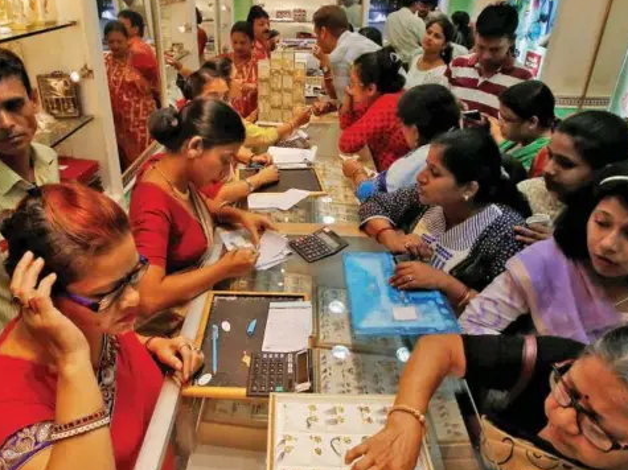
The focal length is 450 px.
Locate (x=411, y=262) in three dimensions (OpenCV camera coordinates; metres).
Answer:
(0.31, 0.09, 1.41)

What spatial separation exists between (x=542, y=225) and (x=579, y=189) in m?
0.26

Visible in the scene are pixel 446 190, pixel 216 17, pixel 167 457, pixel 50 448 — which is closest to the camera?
pixel 50 448

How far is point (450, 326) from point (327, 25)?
3262mm

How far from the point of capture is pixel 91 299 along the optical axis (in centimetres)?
90

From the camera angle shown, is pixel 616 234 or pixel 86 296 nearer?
pixel 86 296

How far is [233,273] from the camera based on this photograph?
5.01 feet

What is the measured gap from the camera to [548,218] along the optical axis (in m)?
1.63

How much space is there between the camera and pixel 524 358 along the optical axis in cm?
103

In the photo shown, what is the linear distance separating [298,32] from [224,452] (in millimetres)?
6861

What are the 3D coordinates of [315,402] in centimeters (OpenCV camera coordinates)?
(0, 37, 98)

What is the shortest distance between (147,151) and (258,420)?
2.77m

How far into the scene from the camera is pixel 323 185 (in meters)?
2.41

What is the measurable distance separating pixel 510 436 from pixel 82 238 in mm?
944

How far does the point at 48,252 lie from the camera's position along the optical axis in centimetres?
86

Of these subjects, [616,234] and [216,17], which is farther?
[216,17]

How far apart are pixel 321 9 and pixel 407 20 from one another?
1647 mm

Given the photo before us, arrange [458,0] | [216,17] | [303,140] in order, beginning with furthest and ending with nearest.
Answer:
[458,0] → [216,17] → [303,140]

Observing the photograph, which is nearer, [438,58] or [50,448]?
[50,448]

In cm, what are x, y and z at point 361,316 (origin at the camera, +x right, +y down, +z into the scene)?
(13, 22, 120)

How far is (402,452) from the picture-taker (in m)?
0.85

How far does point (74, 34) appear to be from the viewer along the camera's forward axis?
2266mm

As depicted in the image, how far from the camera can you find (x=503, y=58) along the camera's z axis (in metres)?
2.86
